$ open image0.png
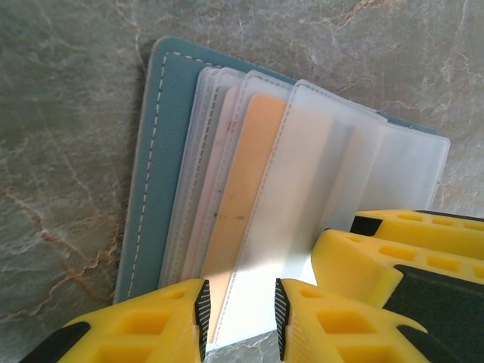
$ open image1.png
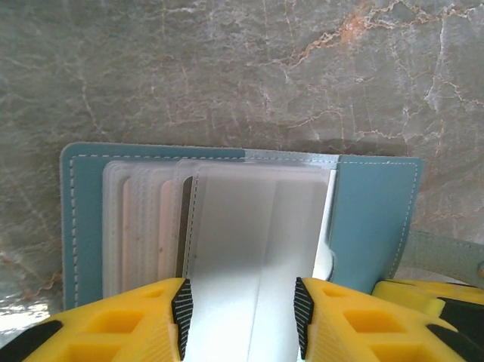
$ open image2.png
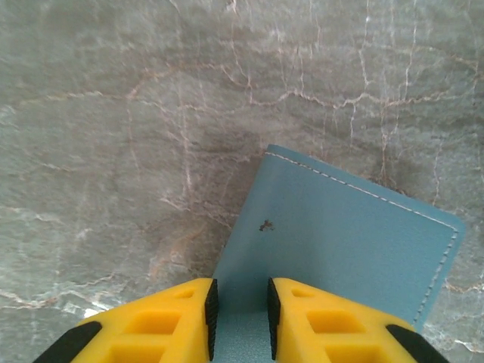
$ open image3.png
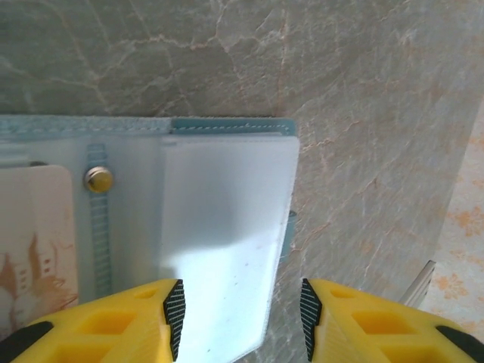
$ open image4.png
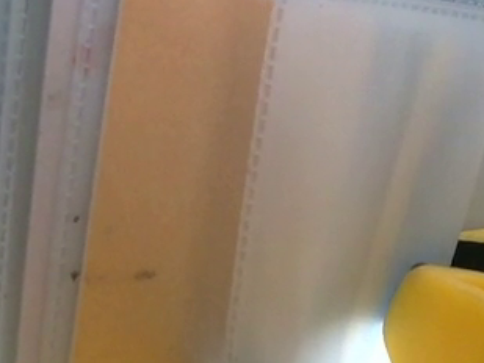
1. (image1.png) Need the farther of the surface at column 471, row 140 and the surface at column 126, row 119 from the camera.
The surface at column 471, row 140
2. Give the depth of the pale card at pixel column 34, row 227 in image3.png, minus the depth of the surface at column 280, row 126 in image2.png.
-4.8 centimetres
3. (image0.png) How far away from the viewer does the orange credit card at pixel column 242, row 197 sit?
About 9.3 centimetres
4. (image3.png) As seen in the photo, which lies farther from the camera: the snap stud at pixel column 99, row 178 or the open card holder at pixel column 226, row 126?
The open card holder
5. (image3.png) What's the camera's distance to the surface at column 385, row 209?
About 25.9 centimetres
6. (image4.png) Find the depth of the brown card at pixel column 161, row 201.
About 7.9 centimetres
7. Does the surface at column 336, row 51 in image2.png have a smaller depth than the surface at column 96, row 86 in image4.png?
No
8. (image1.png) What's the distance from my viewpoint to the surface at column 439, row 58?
About 15.2 centimetres
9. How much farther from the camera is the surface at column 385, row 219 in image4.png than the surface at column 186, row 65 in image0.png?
2.8 centimetres
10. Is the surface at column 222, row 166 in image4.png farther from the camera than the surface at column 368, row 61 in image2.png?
No
